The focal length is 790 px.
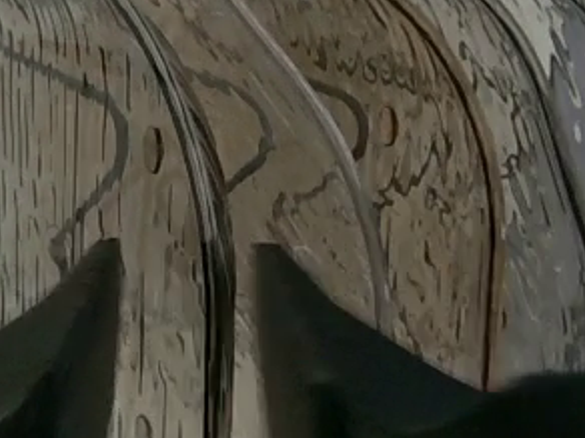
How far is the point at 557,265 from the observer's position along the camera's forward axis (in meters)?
0.165

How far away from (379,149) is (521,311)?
0.043 m

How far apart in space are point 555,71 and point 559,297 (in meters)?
0.047

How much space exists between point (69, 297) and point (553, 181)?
0.332 ft

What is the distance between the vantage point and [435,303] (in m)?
0.162

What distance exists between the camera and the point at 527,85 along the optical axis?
169 millimetres

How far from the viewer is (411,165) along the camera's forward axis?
0.540 feet

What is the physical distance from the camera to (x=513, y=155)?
0.528 ft

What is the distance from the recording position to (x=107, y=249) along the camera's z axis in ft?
0.446

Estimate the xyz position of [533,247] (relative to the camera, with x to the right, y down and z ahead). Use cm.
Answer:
(4.6, 0.5, 16.1)

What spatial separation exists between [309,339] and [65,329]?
0.030 metres

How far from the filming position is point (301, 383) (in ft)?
0.272

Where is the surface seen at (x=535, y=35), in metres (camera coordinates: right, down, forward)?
(0.052, -0.040, 0.173)

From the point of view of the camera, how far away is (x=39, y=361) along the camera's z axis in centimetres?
8.7

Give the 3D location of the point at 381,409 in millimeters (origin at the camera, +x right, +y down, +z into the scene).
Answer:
(8, 17, 73)

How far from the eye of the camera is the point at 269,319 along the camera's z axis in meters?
0.116
